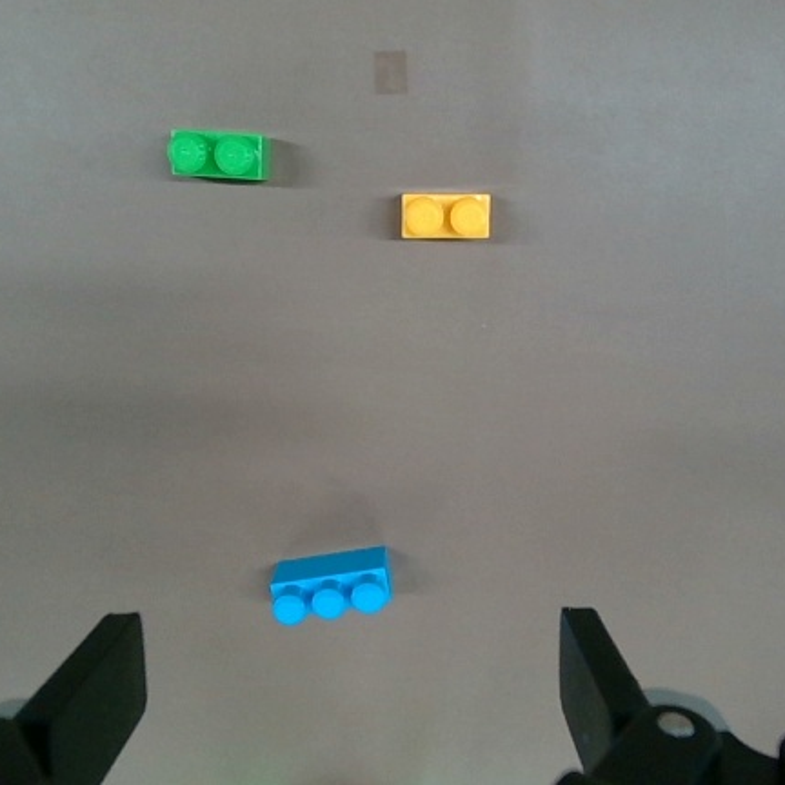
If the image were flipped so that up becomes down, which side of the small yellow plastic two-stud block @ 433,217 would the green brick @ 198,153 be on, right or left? Left
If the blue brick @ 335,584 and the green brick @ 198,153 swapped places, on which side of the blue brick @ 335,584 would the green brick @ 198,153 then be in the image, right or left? Right
